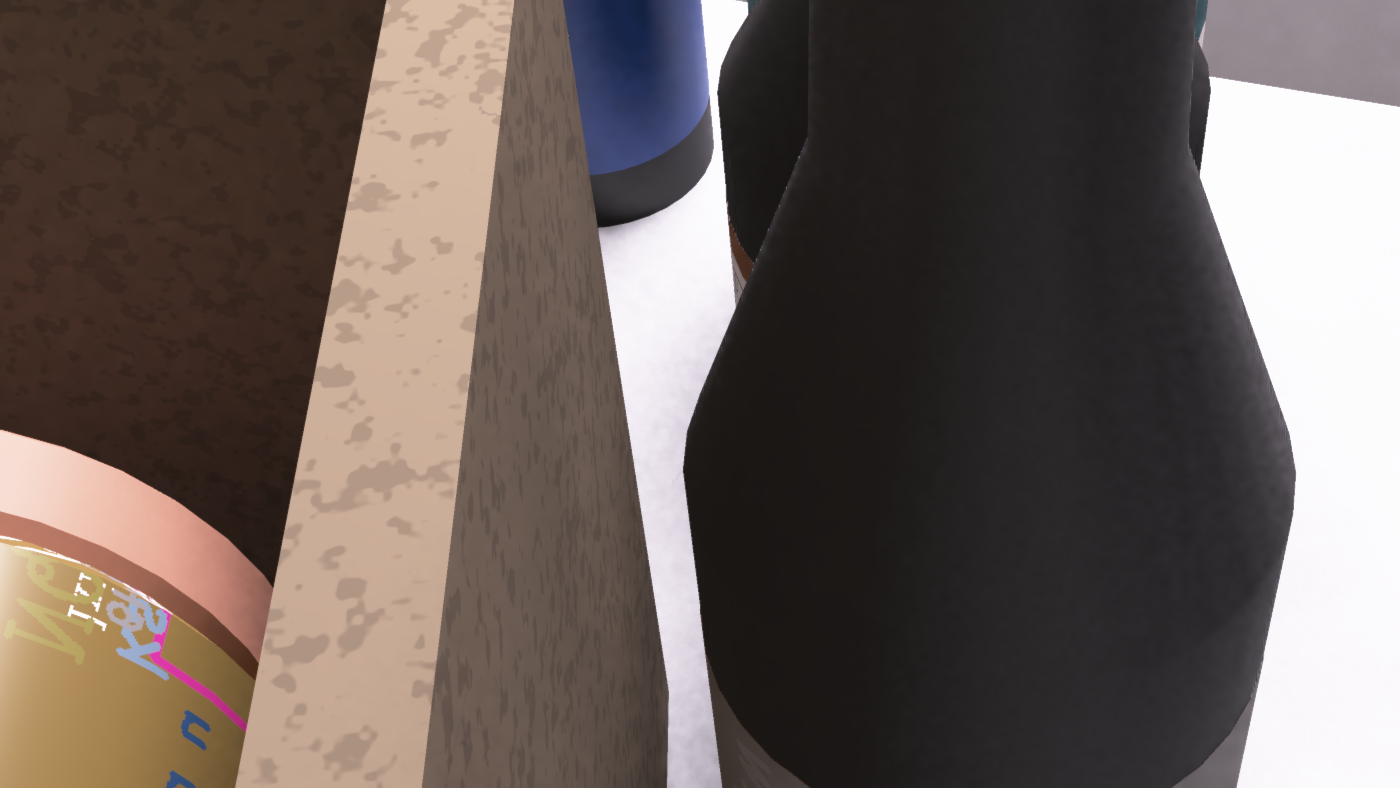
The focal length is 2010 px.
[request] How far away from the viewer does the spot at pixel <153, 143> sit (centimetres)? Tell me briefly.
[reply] Close to 24.4 centimetres.
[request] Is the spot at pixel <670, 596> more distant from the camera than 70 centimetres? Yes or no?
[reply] No.
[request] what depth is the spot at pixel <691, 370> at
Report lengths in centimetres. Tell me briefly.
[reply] Roughly 40.3 centimetres.
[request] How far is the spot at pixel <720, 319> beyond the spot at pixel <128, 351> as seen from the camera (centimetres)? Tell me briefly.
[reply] Roughly 14.2 centimetres farther from the camera.
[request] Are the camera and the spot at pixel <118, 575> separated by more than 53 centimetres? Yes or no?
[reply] No.
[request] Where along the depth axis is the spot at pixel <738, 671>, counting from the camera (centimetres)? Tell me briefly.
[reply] 19.9 centimetres, roughly.
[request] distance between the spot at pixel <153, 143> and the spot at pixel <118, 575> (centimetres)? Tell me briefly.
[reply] Straight line: 5.7 centimetres.
